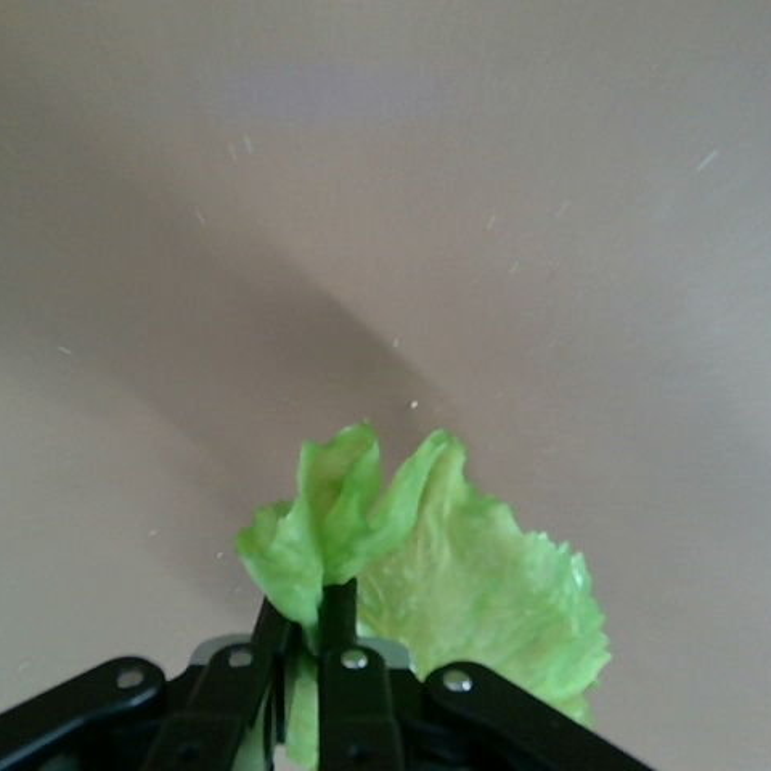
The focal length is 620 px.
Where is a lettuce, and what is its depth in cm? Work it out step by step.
Pixel: (455, 585)
Edges: (262, 507), (593, 599)
Apparent span = √((593 - 262)² + (599 - 507)²) = 344 px
Real span ≈ 8.8 cm
Depth = focal length · real span / apparent span = 620 · 8.8 / 344 = 15.9 cm
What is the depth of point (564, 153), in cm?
16.5
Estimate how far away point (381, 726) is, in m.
0.092
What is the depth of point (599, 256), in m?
0.176
